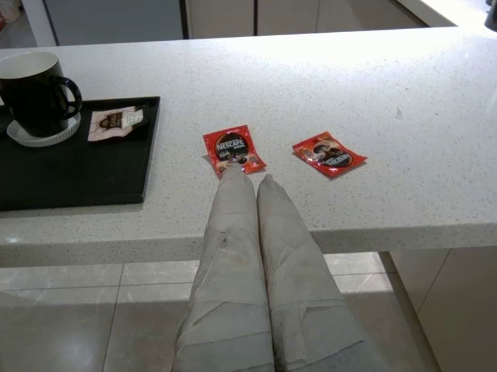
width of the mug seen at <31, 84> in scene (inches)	3
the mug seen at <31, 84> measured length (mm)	122
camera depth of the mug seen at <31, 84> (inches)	20
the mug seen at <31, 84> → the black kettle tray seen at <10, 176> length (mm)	123
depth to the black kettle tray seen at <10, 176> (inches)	20
